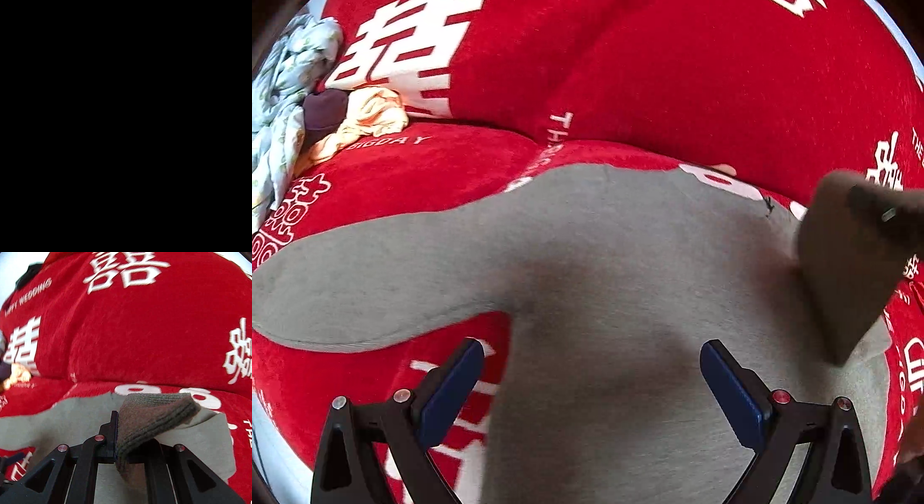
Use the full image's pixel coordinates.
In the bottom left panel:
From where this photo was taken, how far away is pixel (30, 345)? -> 38.8 cm
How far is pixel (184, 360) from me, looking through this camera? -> 29.4 cm
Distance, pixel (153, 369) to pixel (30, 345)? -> 51.3 cm
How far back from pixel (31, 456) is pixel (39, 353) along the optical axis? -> 21.6 cm
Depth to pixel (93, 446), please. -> 6.7 cm
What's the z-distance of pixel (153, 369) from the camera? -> 33.2 cm
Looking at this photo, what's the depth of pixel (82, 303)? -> 29.7 cm
